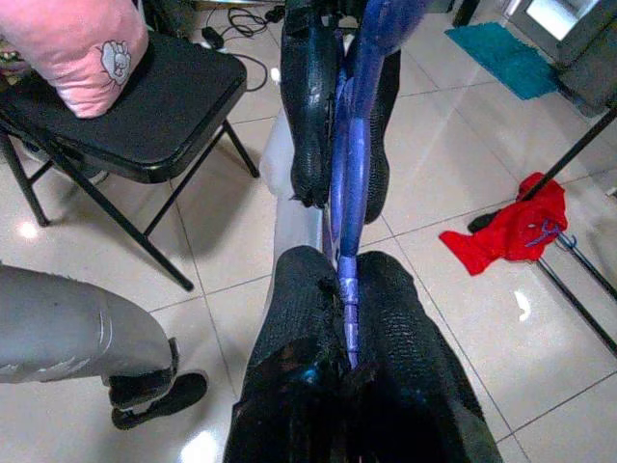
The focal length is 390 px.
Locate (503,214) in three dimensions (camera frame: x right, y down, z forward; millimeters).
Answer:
(545, -32, 1091)

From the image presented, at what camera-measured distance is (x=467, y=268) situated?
102.6cm

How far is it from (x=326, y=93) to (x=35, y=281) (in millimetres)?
342

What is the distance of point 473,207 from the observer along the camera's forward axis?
115.5 cm

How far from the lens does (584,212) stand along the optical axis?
3.960 ft

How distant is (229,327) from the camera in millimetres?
893

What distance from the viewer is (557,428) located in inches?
33.97

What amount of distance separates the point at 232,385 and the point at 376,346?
0.853m

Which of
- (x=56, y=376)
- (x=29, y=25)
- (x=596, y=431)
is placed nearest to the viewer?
(x=56, y=376)

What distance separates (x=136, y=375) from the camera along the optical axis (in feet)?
1.573

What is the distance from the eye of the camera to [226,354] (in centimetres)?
86.2

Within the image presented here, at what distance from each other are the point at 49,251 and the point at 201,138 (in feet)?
1.719

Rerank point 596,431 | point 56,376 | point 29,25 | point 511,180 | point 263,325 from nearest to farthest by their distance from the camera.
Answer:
point 263,325
point 56,376
point 29,25
point 596,431
point 511,180

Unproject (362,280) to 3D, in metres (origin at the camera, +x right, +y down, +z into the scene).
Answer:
(0.011, 0.011, 0.082)

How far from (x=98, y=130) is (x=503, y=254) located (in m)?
1.007

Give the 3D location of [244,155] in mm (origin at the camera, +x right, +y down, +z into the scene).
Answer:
(-187, -201, 1115)

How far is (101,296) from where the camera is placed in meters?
0.398

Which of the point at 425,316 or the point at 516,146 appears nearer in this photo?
the point at 425,316

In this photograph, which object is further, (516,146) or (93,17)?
(516,146)

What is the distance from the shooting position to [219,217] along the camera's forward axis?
104.9 centimetres

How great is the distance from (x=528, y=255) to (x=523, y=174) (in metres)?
0.342

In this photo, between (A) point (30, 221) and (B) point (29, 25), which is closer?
(B) point (29, 25)

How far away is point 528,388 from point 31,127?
3.754ft
